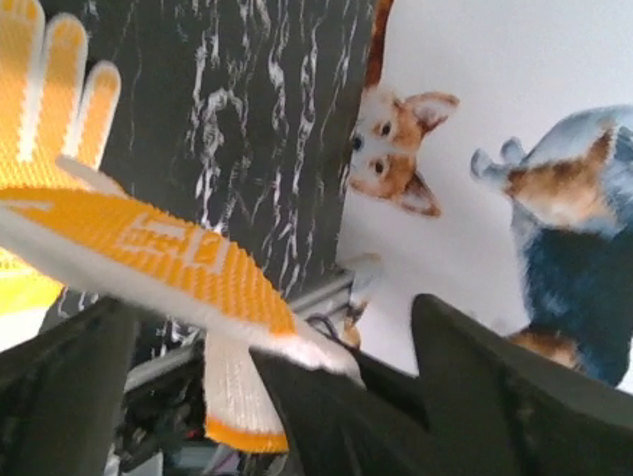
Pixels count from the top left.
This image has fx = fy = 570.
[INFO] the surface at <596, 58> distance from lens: 60 cm
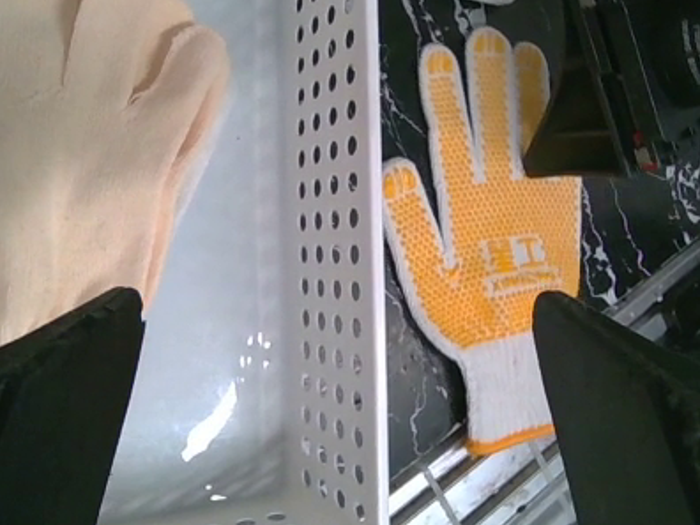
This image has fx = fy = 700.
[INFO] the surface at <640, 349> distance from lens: 11 cm
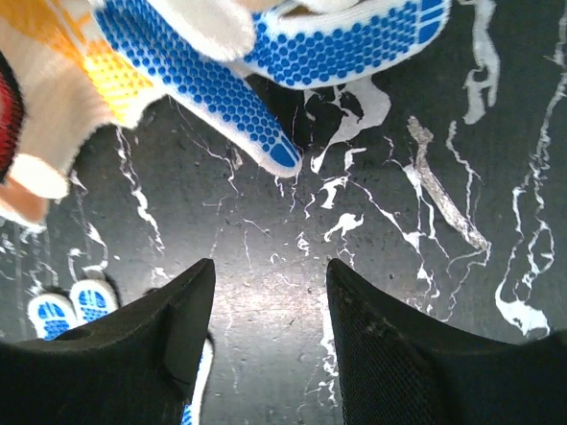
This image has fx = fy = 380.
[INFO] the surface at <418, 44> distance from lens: 16 cm
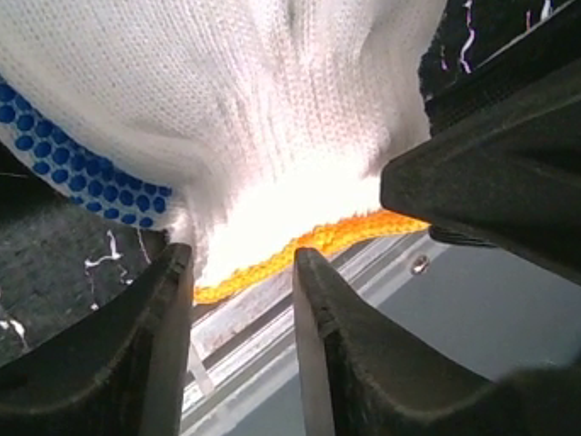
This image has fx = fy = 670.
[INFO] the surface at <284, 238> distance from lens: 18 cm
